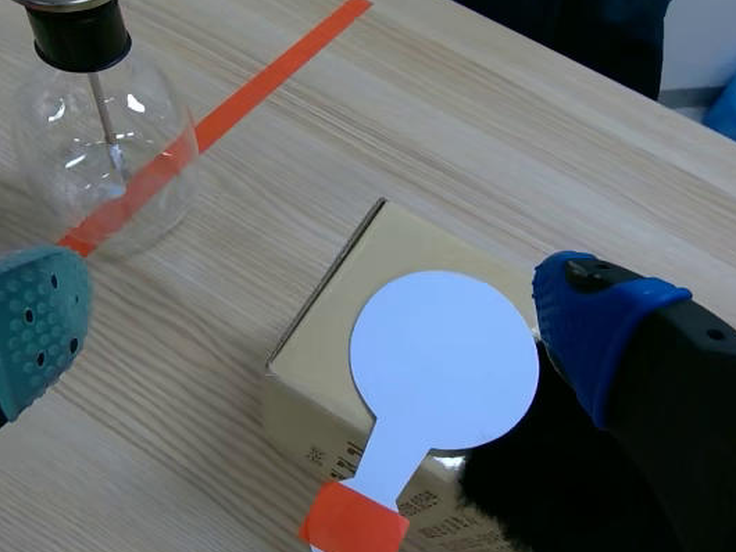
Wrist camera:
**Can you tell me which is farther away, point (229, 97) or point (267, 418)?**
point (229, 97)

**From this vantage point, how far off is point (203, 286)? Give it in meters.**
approximately 0.32m

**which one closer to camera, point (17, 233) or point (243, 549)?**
point (243, 549)

